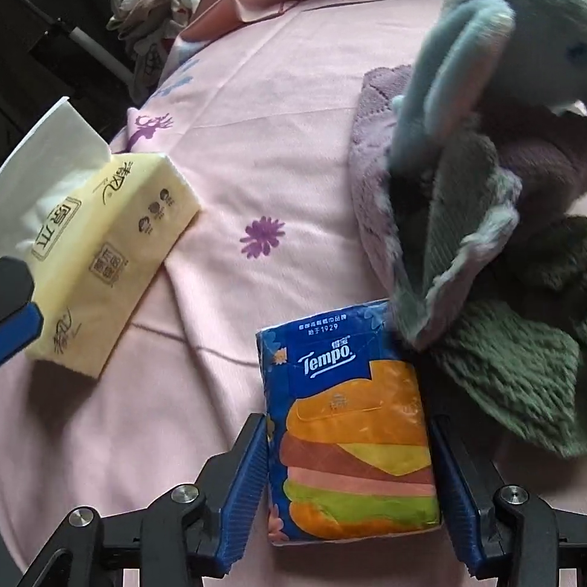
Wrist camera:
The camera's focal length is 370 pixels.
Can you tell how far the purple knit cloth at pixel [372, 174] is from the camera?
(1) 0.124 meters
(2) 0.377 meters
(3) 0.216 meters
(1)
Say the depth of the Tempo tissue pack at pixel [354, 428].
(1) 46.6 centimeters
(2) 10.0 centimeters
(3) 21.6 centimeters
(2)
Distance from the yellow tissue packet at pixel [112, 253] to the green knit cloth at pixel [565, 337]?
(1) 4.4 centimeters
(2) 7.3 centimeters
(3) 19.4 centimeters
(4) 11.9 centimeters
(3)
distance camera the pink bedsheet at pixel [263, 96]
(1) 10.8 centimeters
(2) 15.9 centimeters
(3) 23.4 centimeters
(3)
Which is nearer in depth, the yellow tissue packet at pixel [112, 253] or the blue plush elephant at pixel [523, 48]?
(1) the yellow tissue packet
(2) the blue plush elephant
(2)
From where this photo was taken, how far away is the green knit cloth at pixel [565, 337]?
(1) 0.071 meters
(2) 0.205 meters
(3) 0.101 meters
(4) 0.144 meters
(3)
